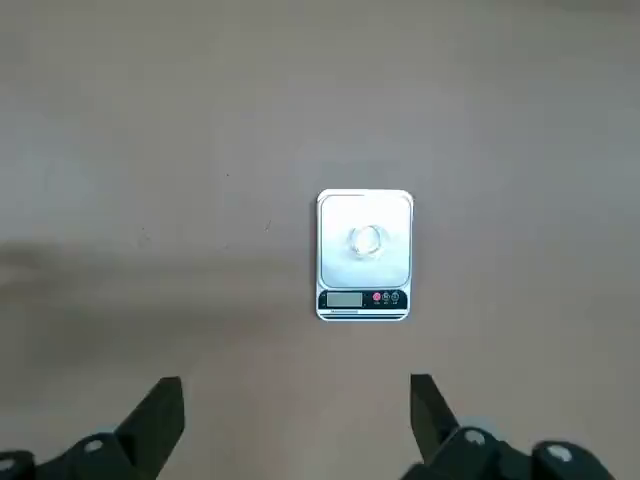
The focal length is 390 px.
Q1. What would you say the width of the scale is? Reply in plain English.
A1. Probably around 14.2 cm.

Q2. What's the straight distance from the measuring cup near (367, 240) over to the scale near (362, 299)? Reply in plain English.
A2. My estimate is 9.3 cm.

